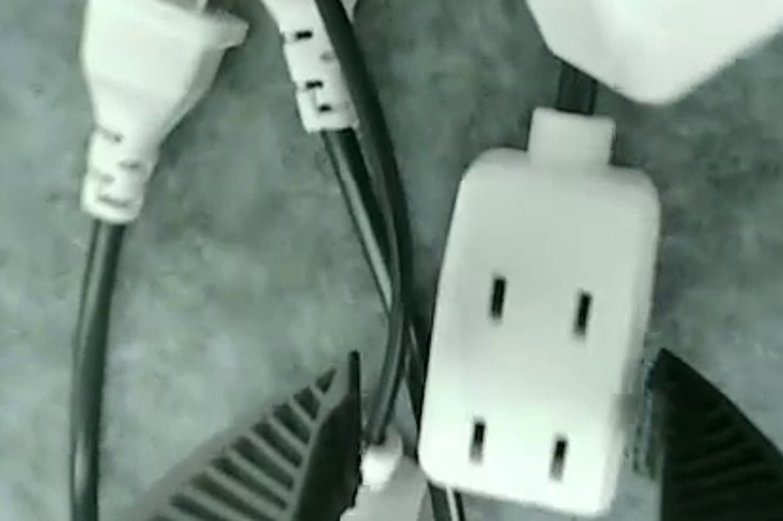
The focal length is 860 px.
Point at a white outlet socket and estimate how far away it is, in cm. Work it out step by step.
Location: (538, 337)
Edge pixels: (536, 507), (545, 106)
Size in the image = √((545 − 536)² + (507 − 106)²) = 401 px
Real size ≈ 5.8 cm
Distance = focal length × real size / size in the image = 860 × 5.8 / 401 = 12.4 cm
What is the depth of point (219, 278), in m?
0.152
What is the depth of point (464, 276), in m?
0.119
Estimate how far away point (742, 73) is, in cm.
12.4
